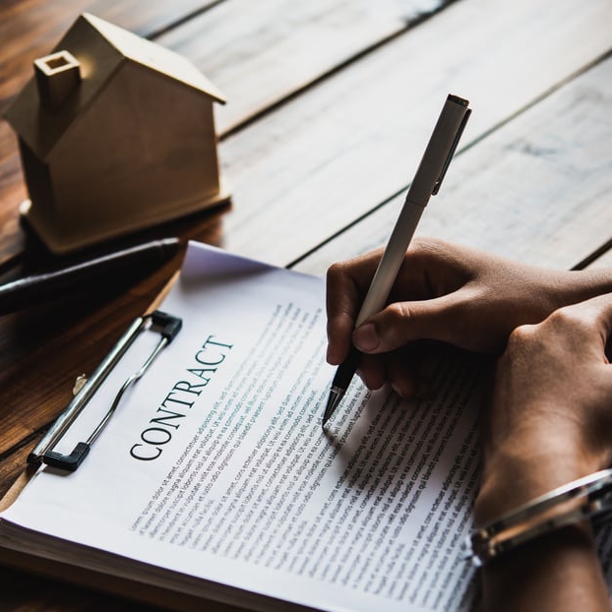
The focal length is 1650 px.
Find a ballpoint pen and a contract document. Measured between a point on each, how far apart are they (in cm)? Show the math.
Ballpoint pen: pixel (403, 231), depth ~ 63.2 cm
Contract document: pixel (360, 486), depth ~ 61.3 cm
Offset in the image plane ~ 9.8 cm
Depth offset = 63.2 - 61.3 = 1.9 cm
Distance = sqrt(offset in the image plane**2 + depth offset**2) = sqrt(9.8**2 + 1.9**2) = 10.0 cm
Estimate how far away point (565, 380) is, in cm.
59.7
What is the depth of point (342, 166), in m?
0.793
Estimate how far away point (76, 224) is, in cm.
75.2
